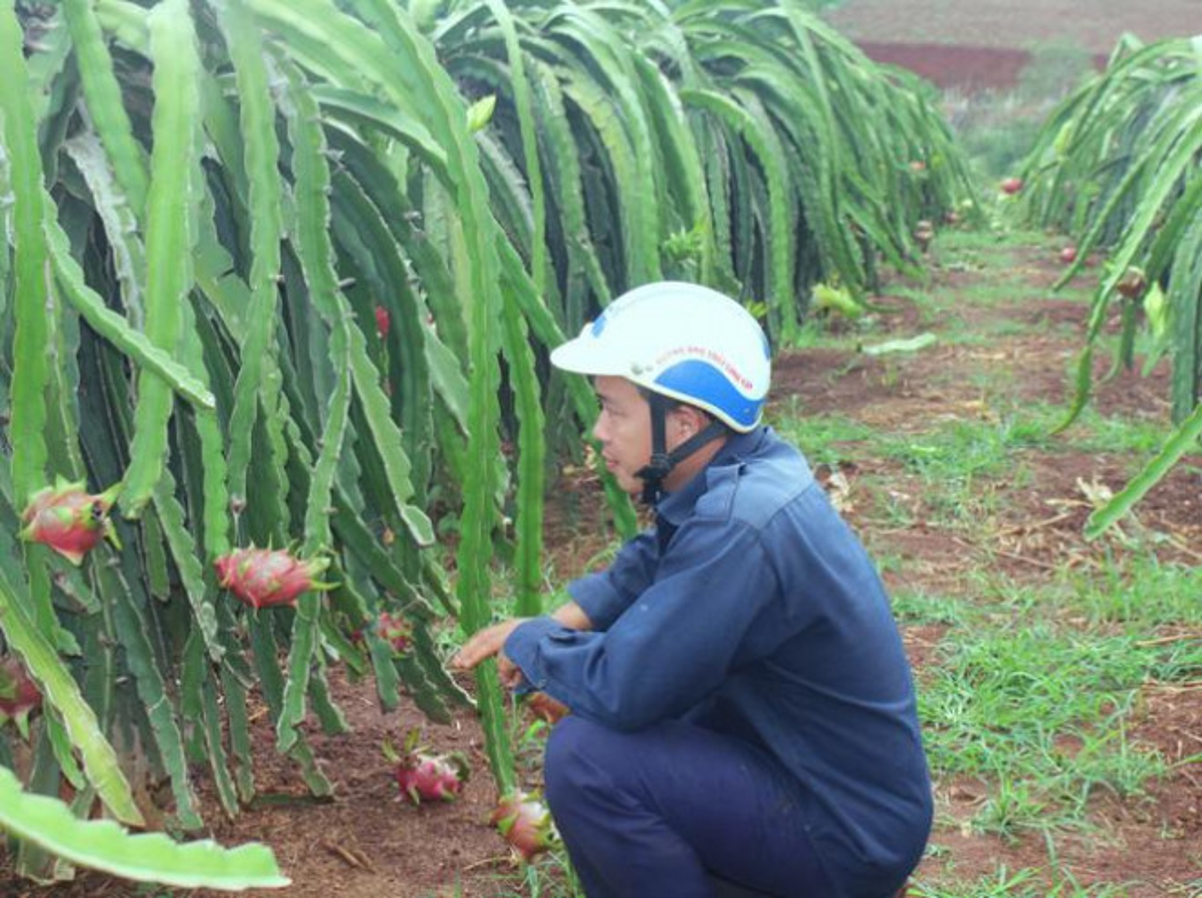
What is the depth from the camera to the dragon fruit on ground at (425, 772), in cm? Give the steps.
Edge pixels: (393, 767), (468, 767)
True span across the line of sight ≈ 11.2 cm
Apparent span = 468 - 393 = 75 px
Focal length ≈ 1510 px
Distance from the camera = focal length * true span / apparent span = 1510 * 11.2 / 75 = 225.5 cm
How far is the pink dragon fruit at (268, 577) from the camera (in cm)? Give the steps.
Edge pixels: (217, 579), (329, 565)
True span across the line of sight ≈ 12.8 cm
Apparent span = sqrt((329 - 217)^2 + (579 - 565)^2) = 113 px
Distance from the camera = focal length * true span / apparent span = 1510 * 12.8 / 113 = 171.0 cm
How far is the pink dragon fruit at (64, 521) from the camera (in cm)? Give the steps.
Edge pixels: (21, 531), (115, 532)
True span across the line of sight ≈ 9.5 cm
Apparent span = sqrt((115 - 21)^2 + (532 - 531)^2) = 94 px
Distance from the camera = focal length * true span / apparent span = 1510 * 9.5 / 94 = 152.6 cm
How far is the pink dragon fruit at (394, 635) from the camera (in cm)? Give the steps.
Edge pixels: (396, 613), (396, 654)
True span across the line of sight ≈ 5.6 cm
Apparent span = 654 - 613 = 41 px
Distance from the camera = focal length * true span / apparent span = 1510 * 5.6 / 41 = 206.2 cm
